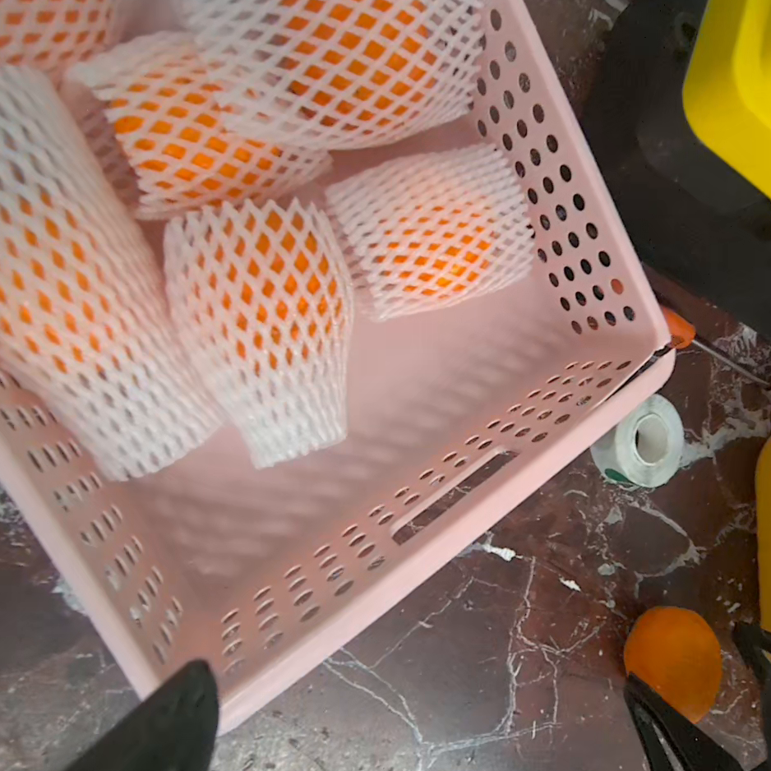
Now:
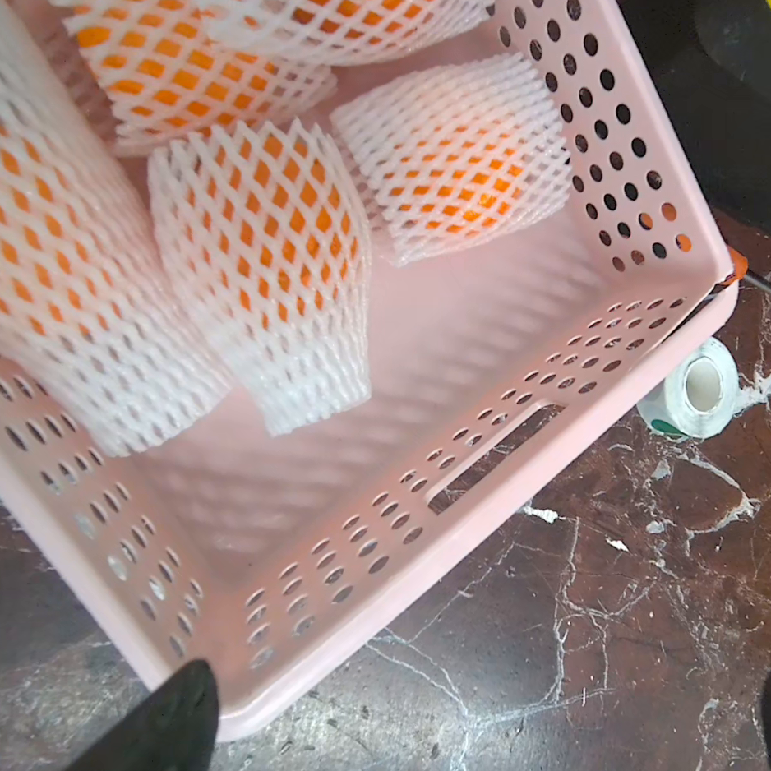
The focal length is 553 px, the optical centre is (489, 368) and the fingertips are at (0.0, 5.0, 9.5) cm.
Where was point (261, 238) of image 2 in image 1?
[259, 298]
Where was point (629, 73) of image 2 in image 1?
[583, 170]
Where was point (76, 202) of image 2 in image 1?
[102, 261]
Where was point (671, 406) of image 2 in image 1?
[621, 457]
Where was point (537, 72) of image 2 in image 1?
[507, 161]
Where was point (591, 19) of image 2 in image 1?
[552, 123]
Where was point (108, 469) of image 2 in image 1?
[106, 492]
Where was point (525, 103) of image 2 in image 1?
[495, 188]
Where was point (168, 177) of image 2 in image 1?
[181, 242]
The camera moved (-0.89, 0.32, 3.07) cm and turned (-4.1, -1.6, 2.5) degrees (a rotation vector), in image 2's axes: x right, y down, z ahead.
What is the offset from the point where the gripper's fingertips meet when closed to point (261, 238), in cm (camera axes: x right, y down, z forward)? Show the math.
Same point in image 1: (259, 298)
Lens distortion: small, but non-square pixels can throw off triangulation
Depth ~ 17.9 cm
Right of the camera ~ -7.4 cm
Down from the camera ~ -3.9 cm
Offset = (right, down, depth) - fingertips = (-7.4, -3.9, 17.9) - (0.0, 5.0, 9.5) = (-7.4, -8.9, 8.4) cm
Is that point where the fingertips would close? no
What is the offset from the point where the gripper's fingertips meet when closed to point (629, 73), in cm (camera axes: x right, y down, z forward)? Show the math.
Same point in image 1: (583, 170)
Lens distortion: small, but non-square pixels can throw off triangulation
Depth ~ 22.3 cm
Right of the camera ~ 5.7 cm
Down from the camera ~ -11.1 cm
Offset = (right, down, depth) - fingertips = (5.7, -11.1, 22.3) - (0.0, 5.0, 9.5) = (5.7, -16.1, 12.8) cm
Is that point where the fingertips would close? no
